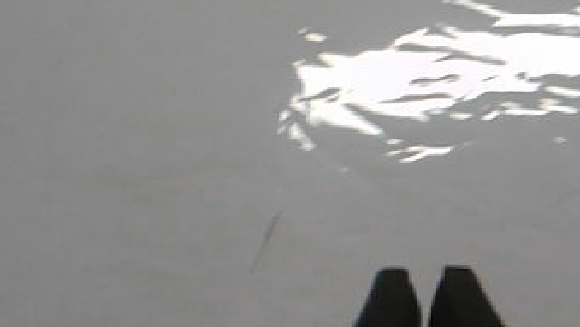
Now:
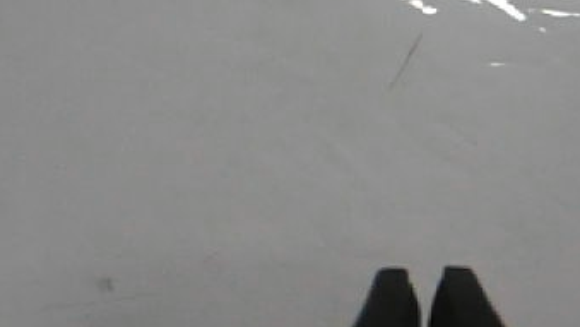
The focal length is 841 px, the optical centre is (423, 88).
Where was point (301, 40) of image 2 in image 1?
[161, 234]
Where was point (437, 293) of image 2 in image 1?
on the gripper
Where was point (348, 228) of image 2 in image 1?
out of view
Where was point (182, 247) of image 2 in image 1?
out of view
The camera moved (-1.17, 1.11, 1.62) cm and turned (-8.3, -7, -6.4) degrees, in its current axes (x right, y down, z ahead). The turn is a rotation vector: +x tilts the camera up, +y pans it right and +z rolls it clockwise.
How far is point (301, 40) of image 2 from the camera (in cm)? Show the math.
Same point in image 1: (161, 234)
Lens distortion: small
Corrected for the turn = (161, 234) rotated by (8.3, 7, 6.4) degrees = (265, 85)
Disparity in y = 85 - 40 = 45 px
Pixels from centre = 85 - 88 = -3 px
Depth = (focal length · move down - pixels from centre · move ahead) / disparity = (841 · 1.11 - (-3) · 1.62) / 45 = (933.51 - (-4.86)) / 45 = 938.37 / 45 = 20.9 cm
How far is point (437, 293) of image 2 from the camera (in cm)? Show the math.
Same point in image 1: it moves with the camera, so can't triangulate
Depth by eye ≈ 10.3 cm
